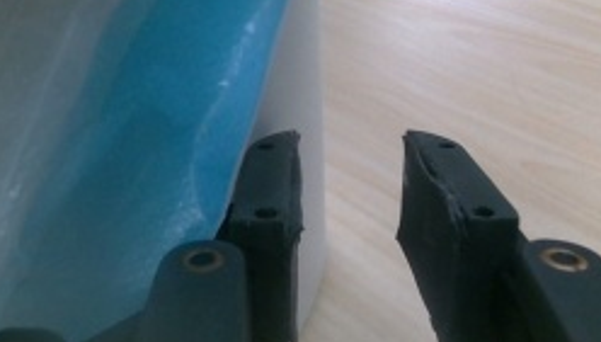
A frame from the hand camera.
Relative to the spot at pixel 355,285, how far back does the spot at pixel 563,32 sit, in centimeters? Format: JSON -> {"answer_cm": 8.4}
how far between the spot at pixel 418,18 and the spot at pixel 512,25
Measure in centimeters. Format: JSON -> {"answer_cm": 5.4}
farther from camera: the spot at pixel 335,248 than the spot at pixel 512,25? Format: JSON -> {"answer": false}
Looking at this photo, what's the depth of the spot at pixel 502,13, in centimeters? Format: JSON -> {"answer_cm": 31.0}
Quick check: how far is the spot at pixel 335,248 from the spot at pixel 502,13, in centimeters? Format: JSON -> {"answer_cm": 18.9}
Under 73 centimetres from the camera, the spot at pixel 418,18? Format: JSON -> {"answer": true}
